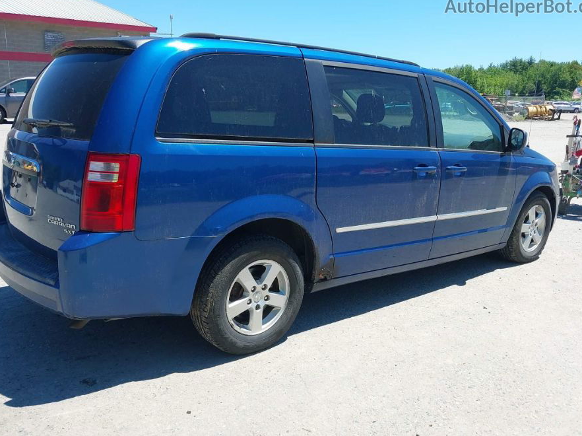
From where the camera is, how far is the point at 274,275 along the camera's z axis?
3.82m

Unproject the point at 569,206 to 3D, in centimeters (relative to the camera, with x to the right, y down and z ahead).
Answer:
(449, -19, 914)

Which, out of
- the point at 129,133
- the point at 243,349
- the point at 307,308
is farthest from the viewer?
the point at 307,308

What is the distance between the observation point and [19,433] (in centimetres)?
289

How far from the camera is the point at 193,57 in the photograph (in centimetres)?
343

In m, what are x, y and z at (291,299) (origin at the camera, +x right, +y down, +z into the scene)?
(0.01, 0.56, 3.95)

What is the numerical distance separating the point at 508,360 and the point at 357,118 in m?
2.03

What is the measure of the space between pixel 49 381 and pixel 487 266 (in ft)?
14.7

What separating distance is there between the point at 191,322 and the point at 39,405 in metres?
1.37

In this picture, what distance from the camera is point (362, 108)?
4360 mm

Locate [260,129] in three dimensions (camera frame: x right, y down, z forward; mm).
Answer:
(-197, -567, 3683)

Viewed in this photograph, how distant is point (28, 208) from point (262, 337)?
1.70 m

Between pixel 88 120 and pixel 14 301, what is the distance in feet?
6.63

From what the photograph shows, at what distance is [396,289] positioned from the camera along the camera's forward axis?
5264mm

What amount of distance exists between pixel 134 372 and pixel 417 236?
98.1 inches

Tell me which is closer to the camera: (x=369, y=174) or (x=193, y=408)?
(x=193, y=408)

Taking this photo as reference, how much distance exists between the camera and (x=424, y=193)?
470cm

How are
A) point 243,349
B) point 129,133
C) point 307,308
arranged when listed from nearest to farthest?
point 129,133
point 243,349
point 307,308

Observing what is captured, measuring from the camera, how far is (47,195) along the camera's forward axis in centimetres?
339

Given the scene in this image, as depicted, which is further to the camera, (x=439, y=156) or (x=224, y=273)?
(x=439, y=156)

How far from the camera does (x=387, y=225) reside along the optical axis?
446cm

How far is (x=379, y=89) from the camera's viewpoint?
178 inches
